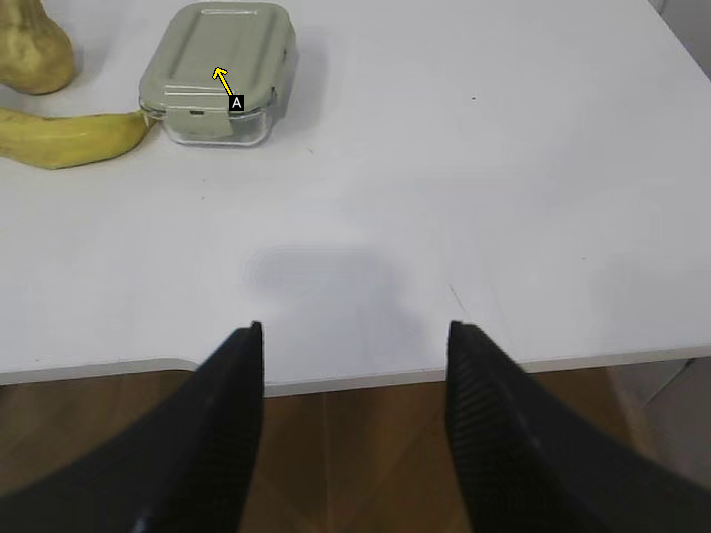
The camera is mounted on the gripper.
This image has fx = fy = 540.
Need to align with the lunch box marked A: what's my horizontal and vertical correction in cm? left 9.7 / up 2.3
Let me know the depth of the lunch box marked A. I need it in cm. 42.0
